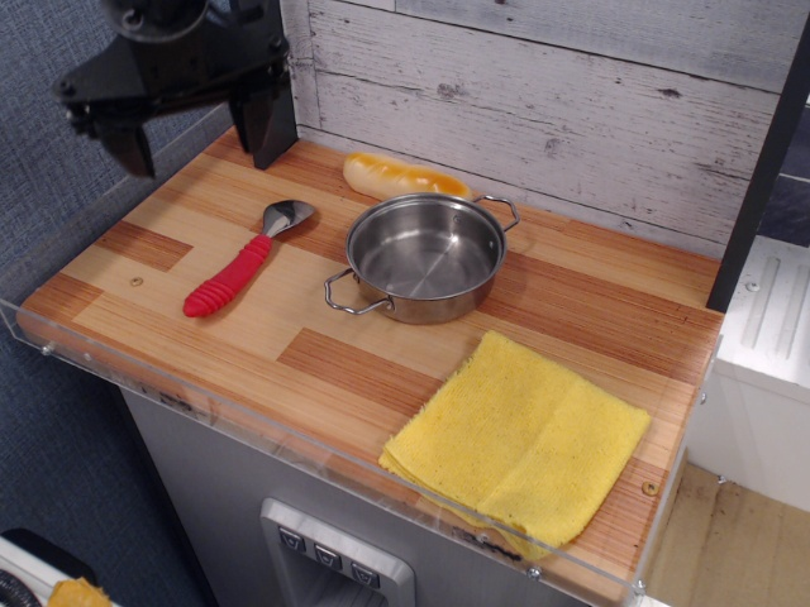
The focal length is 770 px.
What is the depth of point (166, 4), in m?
0.283
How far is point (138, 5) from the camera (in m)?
0.291
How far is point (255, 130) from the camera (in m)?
0.384
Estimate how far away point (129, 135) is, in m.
0.351
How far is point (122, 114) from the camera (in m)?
0.349
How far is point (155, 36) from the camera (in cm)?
29.2
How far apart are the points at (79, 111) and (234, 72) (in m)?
0.071
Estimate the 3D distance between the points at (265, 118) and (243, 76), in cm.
2.4
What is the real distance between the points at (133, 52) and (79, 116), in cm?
3.8
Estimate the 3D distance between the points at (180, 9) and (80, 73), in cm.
7.0
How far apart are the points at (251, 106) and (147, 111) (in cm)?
4.7
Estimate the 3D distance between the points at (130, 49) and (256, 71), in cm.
5.5
